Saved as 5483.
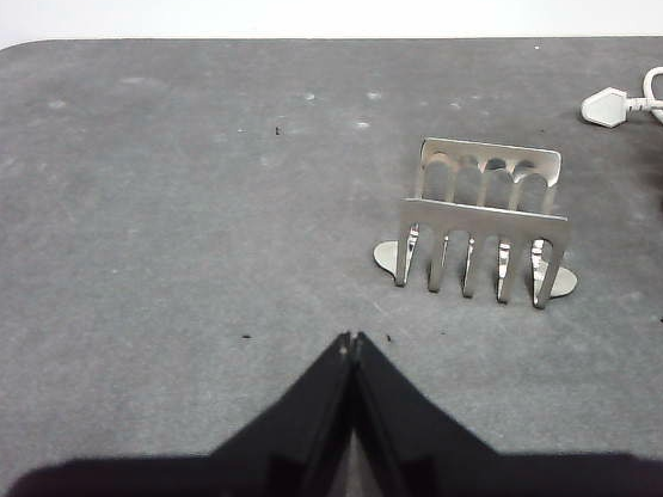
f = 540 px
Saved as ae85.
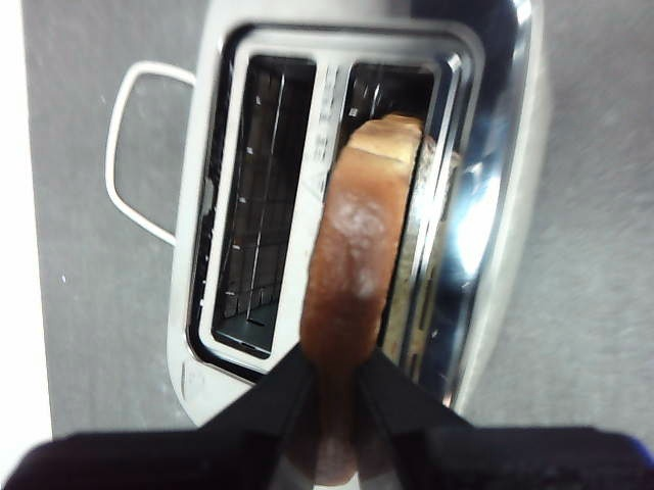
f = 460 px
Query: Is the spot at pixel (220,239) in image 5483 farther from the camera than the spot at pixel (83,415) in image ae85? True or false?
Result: False.
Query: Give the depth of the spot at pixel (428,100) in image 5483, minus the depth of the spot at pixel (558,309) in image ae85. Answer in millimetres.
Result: 193 mm.
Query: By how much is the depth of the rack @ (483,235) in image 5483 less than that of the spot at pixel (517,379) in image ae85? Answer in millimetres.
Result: 66 mm.
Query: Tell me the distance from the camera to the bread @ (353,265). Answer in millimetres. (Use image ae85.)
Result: 94 mm.
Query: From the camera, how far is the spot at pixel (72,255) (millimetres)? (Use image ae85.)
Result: 561 mm.
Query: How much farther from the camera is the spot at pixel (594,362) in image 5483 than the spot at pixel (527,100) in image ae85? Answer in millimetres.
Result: 87 mm.
